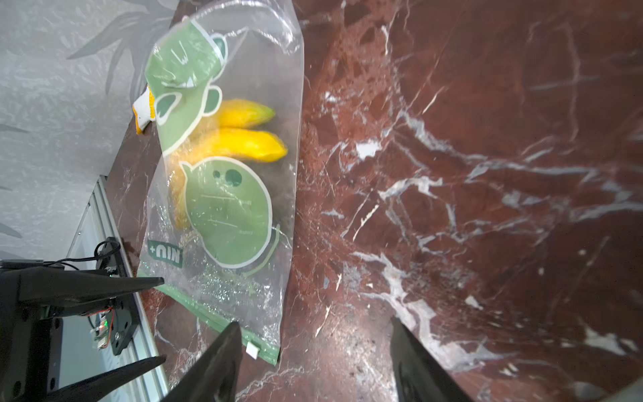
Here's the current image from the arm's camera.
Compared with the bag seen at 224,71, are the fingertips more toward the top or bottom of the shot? bottom
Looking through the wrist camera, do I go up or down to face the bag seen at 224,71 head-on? up
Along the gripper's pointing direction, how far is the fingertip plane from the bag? 0.182 metres
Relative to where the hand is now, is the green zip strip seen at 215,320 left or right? left
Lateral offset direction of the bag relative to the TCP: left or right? left
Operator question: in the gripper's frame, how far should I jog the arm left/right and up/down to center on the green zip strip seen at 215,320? 0.108 metres left, 0.126 metres down
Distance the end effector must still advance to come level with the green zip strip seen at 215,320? 0.102 metres
